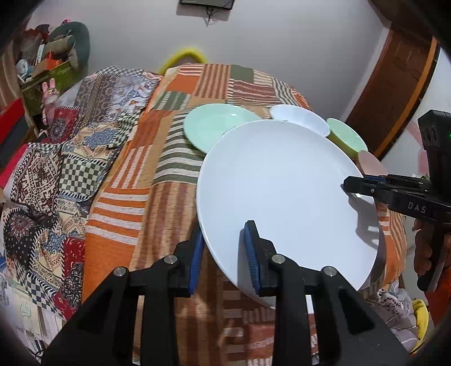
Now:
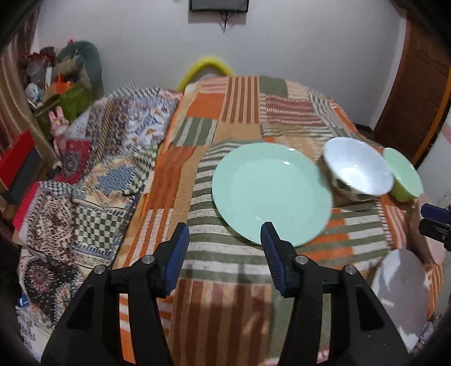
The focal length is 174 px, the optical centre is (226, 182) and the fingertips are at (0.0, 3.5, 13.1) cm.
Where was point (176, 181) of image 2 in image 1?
[155, 128]
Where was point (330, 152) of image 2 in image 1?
[277, 112]
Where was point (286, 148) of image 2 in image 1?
[243, 109]
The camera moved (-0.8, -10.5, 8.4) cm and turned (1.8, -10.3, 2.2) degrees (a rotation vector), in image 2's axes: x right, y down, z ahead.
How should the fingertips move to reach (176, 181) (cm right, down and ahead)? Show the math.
Match in image 1: (155, 128)
Lens distortion: too large to triangulate
Depth by eye: about 30.8 cm
Right of the camera: about -9.1 cm
Down from the camera: about -0.2 cm
From the fingertips = (right, down, depth) - fingertips = (-9.1, -0.2, 30.8) - (0.0, 3.5, 13.1) = (-9.1, -3.7, 17.7) cm
If I closed now, would that point be between the fingertips? no
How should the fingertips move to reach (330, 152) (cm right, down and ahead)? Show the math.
Match in image 1: (277, 112)
Lens distortion: too large to triangulate
Depth by eye: about 26.8 cm
Right of the camera: about 18.8 cm
Down from the camera: about -5.4 cm
From the fingertips = (right, down, depth) - fingertips = (18.8, -5.4, 26.8) - (0.0, 3.5, 13.1) = (18.8, -8.9, 13.7) cm
If I closed now, would that point be between the fingertips? no
